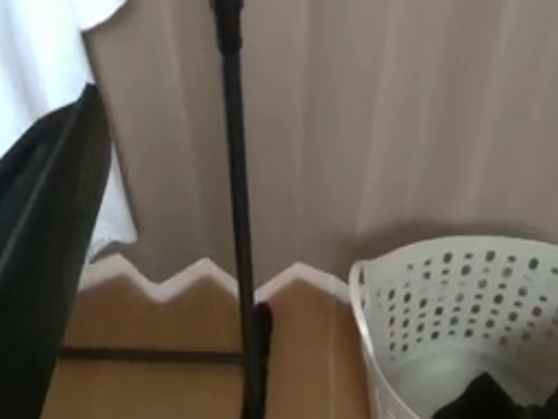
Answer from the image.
Tell me how far it is between point (526,376) and point (267,57). Measure in inches. A rough figure will do. ~27 inches
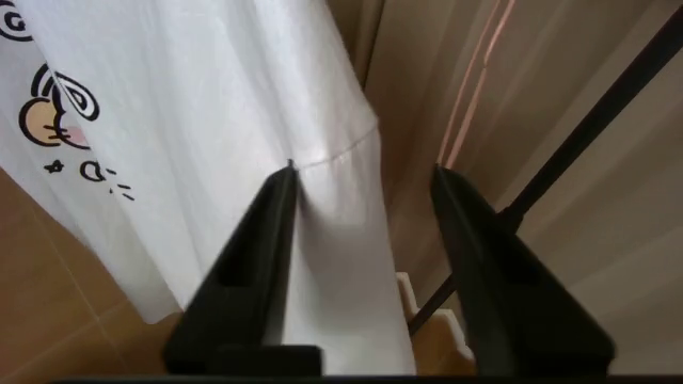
Tell me how far it is between point (667,286) and point (517,101). Measure in inches. A rough figure will do. ~17 inches
